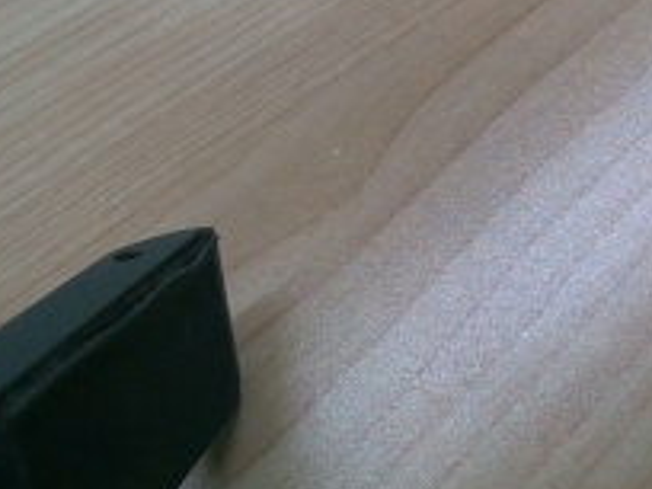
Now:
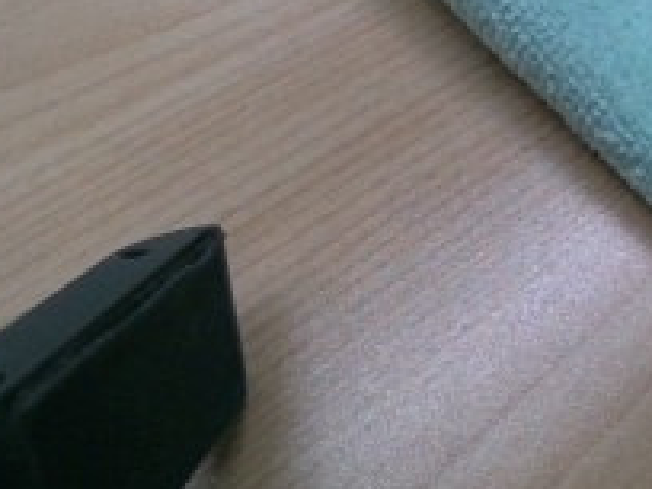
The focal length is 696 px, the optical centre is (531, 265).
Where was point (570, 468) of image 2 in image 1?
[591, 40]
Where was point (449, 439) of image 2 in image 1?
[497, 24]
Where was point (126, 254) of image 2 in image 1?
on the gripper
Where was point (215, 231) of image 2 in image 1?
on the gripper
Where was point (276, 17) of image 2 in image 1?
out of view
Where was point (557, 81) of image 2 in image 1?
out of view
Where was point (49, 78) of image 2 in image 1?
out of view
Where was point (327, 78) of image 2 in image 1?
out of view
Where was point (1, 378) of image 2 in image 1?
on the gripper
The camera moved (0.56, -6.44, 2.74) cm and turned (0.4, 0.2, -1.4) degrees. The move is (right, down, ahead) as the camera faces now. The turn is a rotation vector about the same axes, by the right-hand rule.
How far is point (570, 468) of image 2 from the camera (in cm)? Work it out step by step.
In image 1: (591, 40)
Lens distortion: small
Without the rotation = (591, 40) rotated by (-0.4, -0.2, 1.4) degrees = (594, 47)
Parallax in y = 47 - 468 = -421 px
Pixels from centre = 47 - 265 = -218 px
Depth = (focal length * move down - pixels from centre * move ahead) / parallax = (696 * (-6.44) - (-218) * 2.74) / (-421) = (-4482.24 - (-597.32)) / (-421) = -3884.92 / (-421) = 9.2 cm
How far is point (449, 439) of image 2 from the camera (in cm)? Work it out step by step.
In image 1: (497, 24)
Lens distortion: small
Without the rotation = (497, 24) rotated by (-0.4, -0.2, 1.4) degrees = (500, 29)
Parallax in y = 29 - 439 = -410 px
Pixels from centre = 29 - 265 = -236 px
Depth = (focal length * move down - pixels from centre * move ahead) / parallax = (696 * (-6.44) - (-236) * 2.74) / (-410) = (-4482.24 - (-646.64)) / (-410) = -3835.6 / (-410) = 9.4 cm
